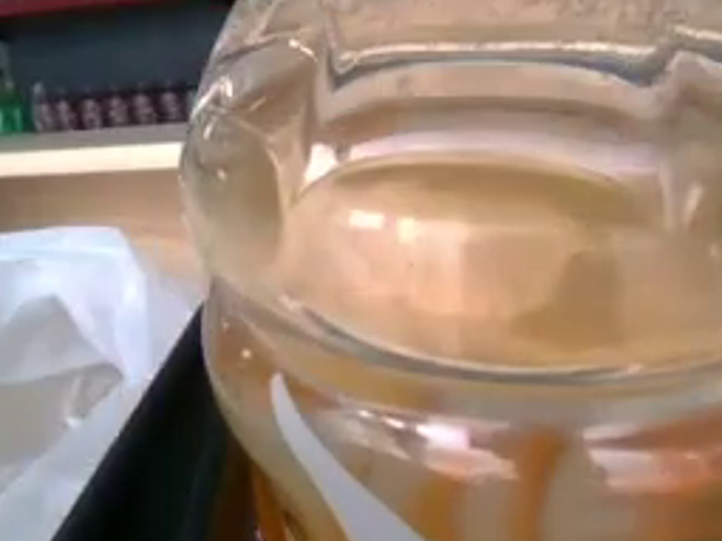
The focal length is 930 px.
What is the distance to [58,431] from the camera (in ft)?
2.080

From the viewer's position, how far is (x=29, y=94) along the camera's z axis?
2.585m

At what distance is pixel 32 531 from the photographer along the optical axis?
42.7cm

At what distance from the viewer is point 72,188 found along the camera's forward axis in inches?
32.47

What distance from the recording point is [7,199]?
2.832 feet

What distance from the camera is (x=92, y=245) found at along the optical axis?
23.82 inches

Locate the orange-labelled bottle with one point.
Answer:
(542, 335)

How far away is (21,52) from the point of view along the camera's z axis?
2.570m

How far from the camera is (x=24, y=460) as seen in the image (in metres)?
0.606
